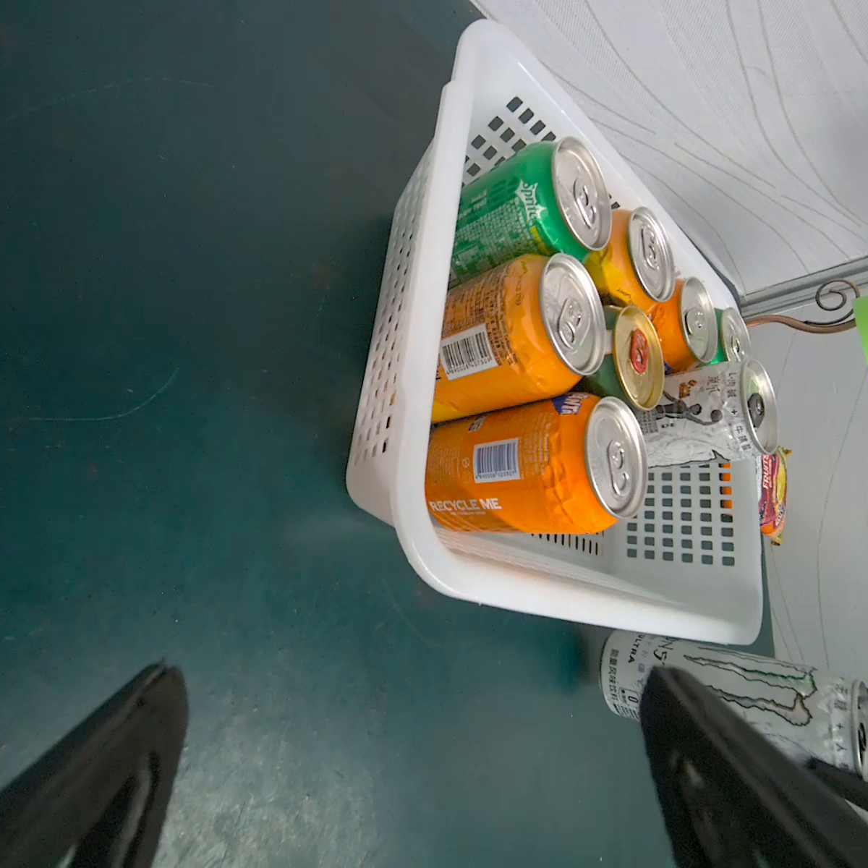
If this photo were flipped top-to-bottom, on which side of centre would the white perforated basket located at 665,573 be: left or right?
right
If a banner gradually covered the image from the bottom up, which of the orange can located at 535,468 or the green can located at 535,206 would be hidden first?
the orange can
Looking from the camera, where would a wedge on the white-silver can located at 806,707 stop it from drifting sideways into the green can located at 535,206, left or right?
left
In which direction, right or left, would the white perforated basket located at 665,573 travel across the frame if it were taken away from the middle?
right
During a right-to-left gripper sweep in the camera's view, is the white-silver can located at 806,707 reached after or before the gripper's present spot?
before
